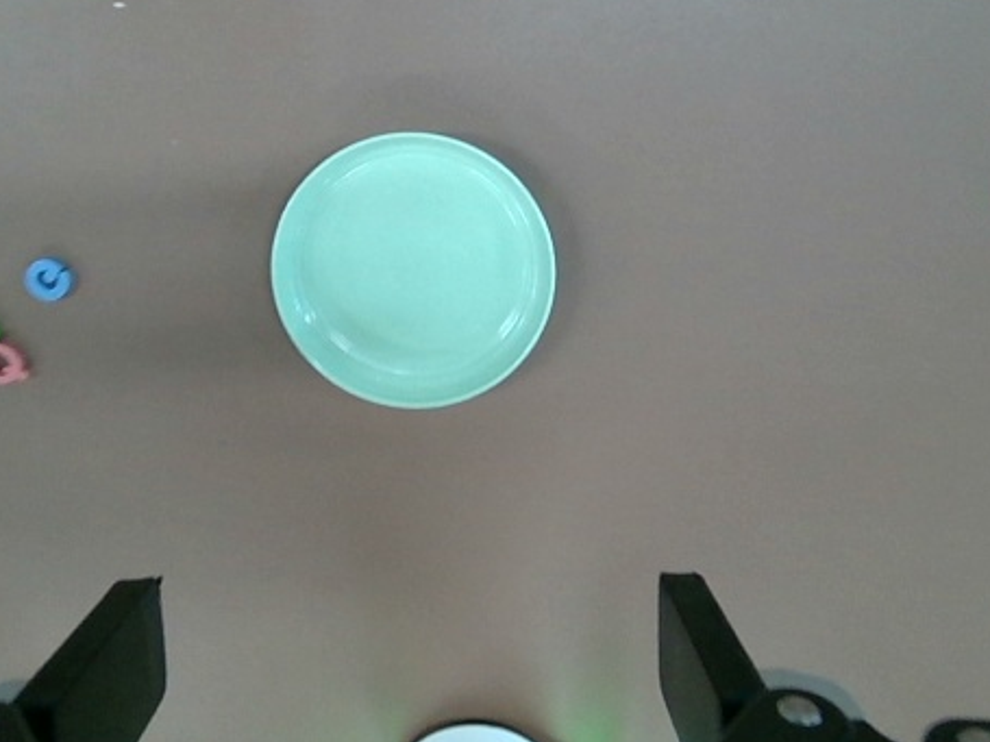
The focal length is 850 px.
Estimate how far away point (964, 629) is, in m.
0.677
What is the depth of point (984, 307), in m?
0.607
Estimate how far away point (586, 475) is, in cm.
65.2
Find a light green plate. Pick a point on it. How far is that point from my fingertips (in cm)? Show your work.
Where the fingertips would meet: pixel (410, 590), depth ≈ 16.4 cm
Light green plate: pixel (414, 270), depth ≈ 61.0 cm
Forward = object depth - fingertip depth = 61.0 - 16.4 = 44.6 cm
Right of the fingertips ≈ -2.6 cm
Down from the fingertips ≈ -6.9 cm
Distance = sqrt(forward^2 + right^2 + down^2) = sqrt(44.6^2 + (-2.6)^2 + (-6.9)^2) = 45.2 cm
